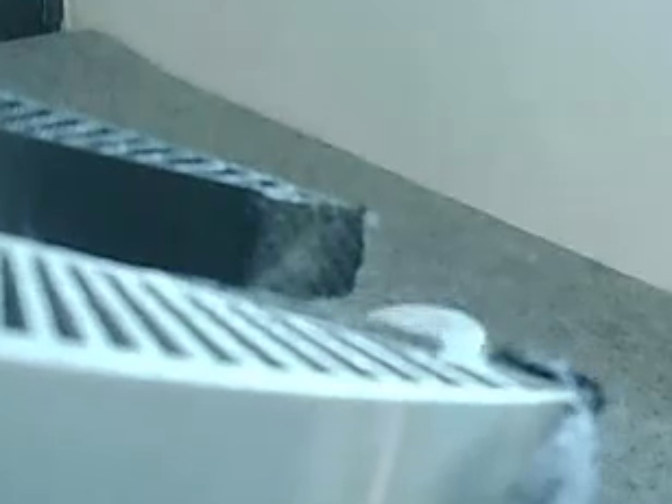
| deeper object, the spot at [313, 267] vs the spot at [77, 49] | spot at [77, 49] |
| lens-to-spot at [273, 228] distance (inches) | 4.9 |
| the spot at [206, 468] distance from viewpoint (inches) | 2.7 |
